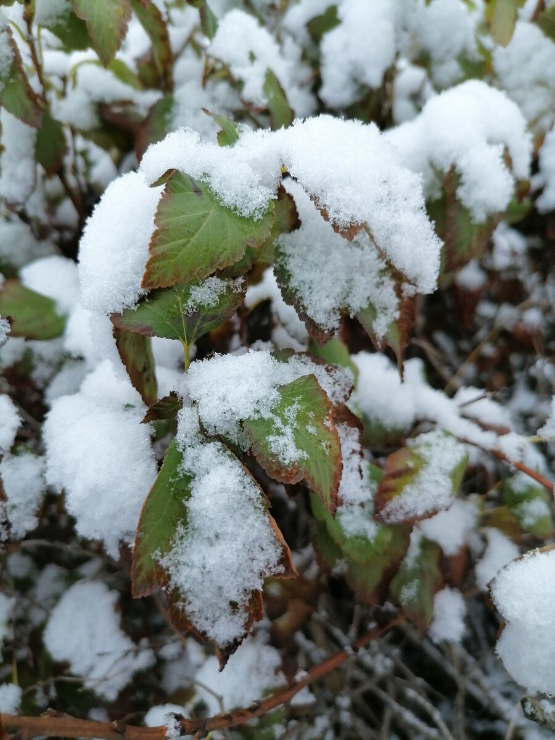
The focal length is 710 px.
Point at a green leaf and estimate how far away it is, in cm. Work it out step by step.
Pixel: (300, 440)
Edge pixels: (282, 385), (333, 514)
Size in the image = √((333 − 282)² + (514 − 385)²) = 139 px
Actual size ≈ 3.8 cm
Depth = focal length × actual size / size in the image = 710 × 3.8 / 139 = 19.4 cm
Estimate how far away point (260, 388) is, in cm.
20.5
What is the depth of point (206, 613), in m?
0.201
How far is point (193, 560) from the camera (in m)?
0.199
